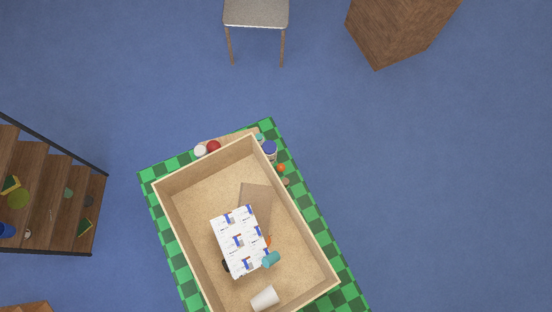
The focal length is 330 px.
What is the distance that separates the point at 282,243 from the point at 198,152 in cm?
48.7

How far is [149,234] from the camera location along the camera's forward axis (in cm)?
213.8

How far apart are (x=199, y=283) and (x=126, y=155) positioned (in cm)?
156.1

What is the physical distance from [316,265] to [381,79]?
1776mm

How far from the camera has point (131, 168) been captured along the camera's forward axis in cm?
227.8

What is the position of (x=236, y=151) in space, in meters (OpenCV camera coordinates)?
(-0.154, -0.019, 1.280)

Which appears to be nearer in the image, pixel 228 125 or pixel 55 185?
pixel 55 185

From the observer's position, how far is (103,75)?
2504 millimetres

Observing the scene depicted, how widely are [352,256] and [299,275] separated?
0.983 metres

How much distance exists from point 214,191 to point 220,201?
0.051 metres

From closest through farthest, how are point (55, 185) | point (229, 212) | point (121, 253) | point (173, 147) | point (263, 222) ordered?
point (229, 212) < point (263, 222) < point (55, 185) < point (121, 253) < point (173, 147)

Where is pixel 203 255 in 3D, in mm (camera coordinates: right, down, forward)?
(-282, 388, 1272)

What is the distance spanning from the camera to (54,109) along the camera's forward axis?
240.2 centimetres

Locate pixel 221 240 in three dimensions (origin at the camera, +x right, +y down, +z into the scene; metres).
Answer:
(-0.183, 0.285, 1.098)

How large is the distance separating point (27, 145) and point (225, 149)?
1144 mm

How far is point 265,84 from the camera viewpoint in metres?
2.516

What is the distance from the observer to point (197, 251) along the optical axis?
4.188ft

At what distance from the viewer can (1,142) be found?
4.664ft

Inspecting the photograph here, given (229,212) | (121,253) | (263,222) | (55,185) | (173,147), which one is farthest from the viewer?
(173,147)

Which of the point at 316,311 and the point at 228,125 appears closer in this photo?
the point at 316,311

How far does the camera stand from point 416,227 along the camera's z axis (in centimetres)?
220.0

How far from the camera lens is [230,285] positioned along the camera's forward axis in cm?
124.0
